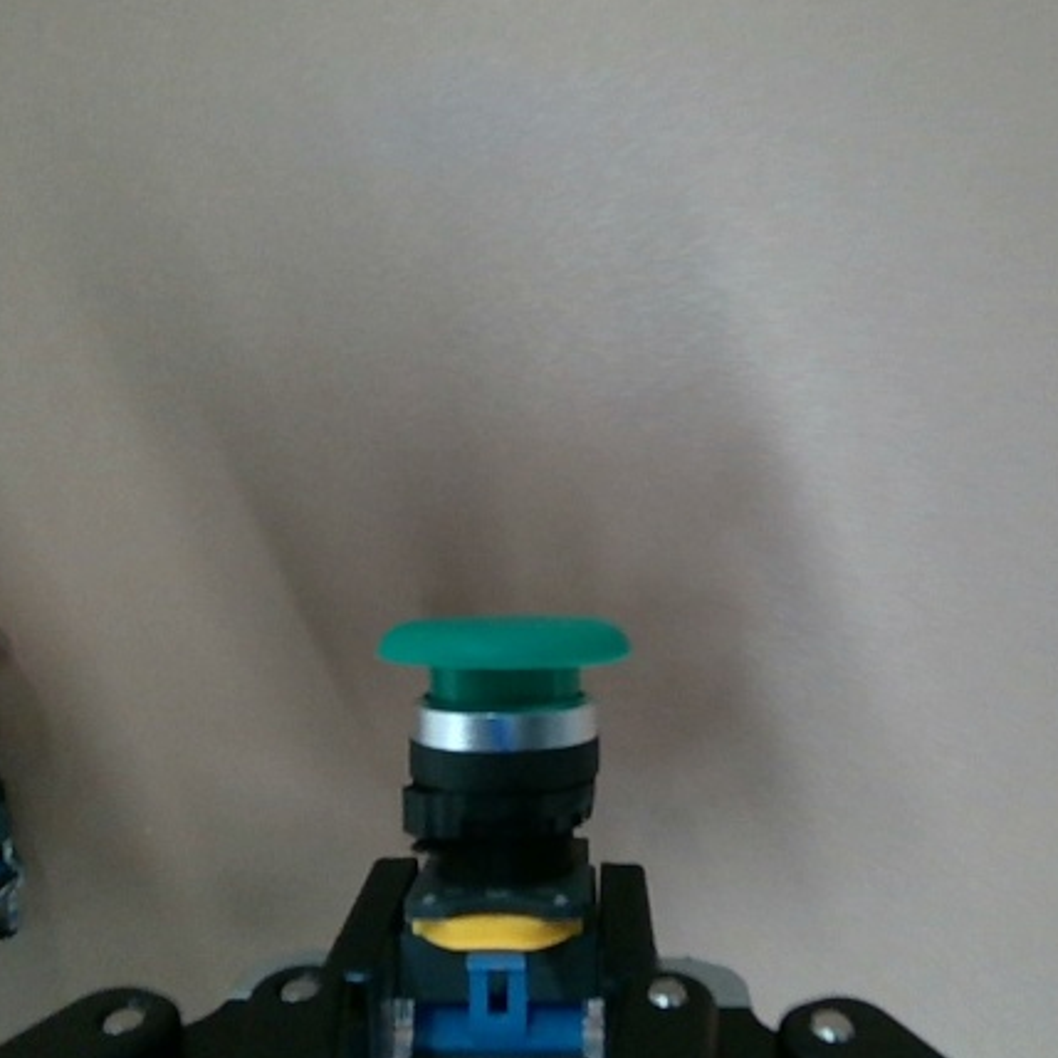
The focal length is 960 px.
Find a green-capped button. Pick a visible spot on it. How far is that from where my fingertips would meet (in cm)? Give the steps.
Where the fingertips would meet: at (513, 923), depth ≈ 16.4 cm
Green-capped button: at (490, 663), depth ≈ 13.3 cm
Forward = object depth - fingertip depth = 13.3 - 16.4 = -3.1 cm
Right of the fingertips ≈ -0.1 cm
Down from the fingertips ≈ -4.7 cm
Distance = sqrt(forward^2 + right^2 + down^2) = sqrt((-3.1)^2 + (-0.1)^2 + (-4.7)^2) = 5.6 cm
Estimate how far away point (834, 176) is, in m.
0.187
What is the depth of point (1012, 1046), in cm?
21.6
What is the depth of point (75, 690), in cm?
20.9
